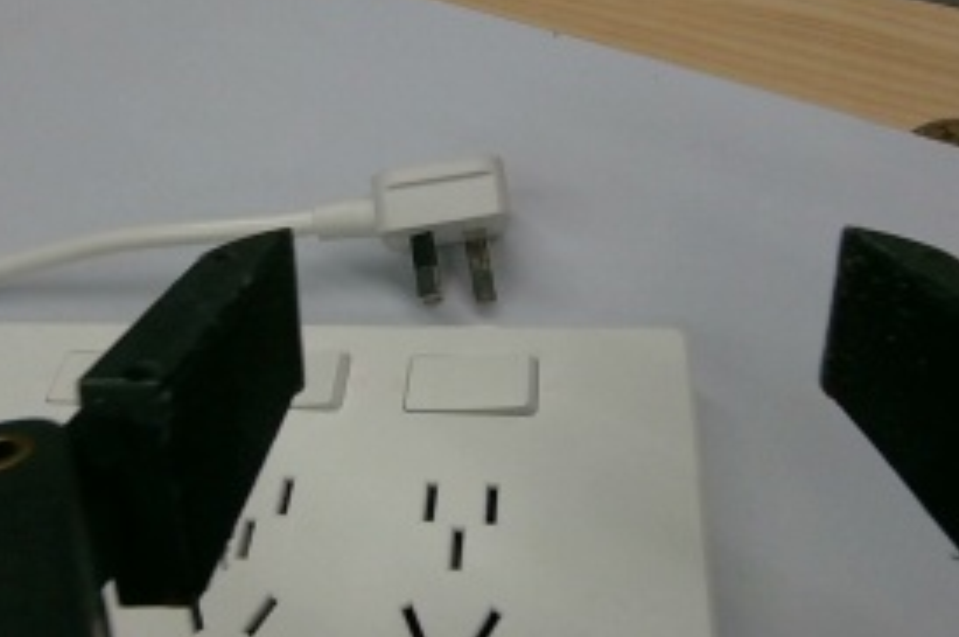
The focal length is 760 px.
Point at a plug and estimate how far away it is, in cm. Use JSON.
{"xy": [439, 201], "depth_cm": 19.6}
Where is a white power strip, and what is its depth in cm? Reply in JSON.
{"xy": [474, 512], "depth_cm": 15.4}
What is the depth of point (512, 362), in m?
0.172
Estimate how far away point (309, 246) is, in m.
0.234
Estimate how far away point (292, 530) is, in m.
0.155
